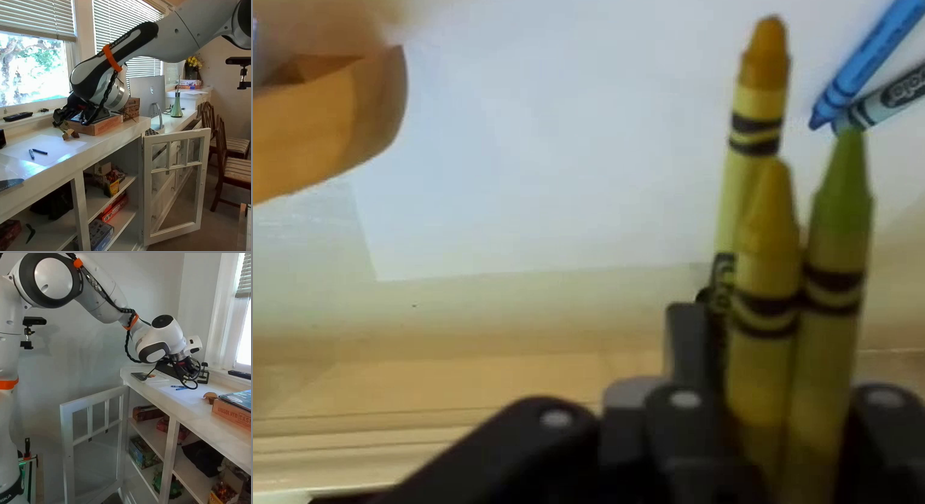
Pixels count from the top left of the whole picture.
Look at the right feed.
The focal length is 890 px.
<question>Is the dark blue crayon at (891, 27) or the orange-tipped crayon at (753, 111) the nearer one? Format: JSON</question>
<answer>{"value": "orange-tipped crayon"}</answer>
<question>Q: distance between the dark blue crayon at (891, 27) and the orange-tipped crayon at (753, 111) in cm? Format: JSON</question>
<answer>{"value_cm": 11.7}</answer>
<question>I need the actual distance from the yellow crayon at (765, 275) to the surface at (374, 59), not the on-screen one. In cm, please. Format: JSON</question>
<answer>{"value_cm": 12.9}</answer>
<question>Looking at this photo, what's the depth of the green crayon at (835, 262) in cm? Format: JSON</question>
<answer>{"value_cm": 10.9}</answer>
<question>How far back from the lens is the surface at (731, 480) in cm? Format: JSON</question>
<answer>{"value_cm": 10.0}</answer>
